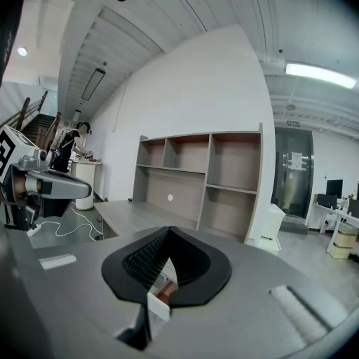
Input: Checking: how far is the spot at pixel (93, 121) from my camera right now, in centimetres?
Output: 263.3 cm
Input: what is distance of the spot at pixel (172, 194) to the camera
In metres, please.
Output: 0.817 m
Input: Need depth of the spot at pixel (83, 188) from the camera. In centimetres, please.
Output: 12.0 cm
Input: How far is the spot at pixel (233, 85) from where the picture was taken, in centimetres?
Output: 55.7 cm
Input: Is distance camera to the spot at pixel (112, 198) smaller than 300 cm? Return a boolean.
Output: True
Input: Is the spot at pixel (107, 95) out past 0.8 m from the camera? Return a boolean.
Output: True
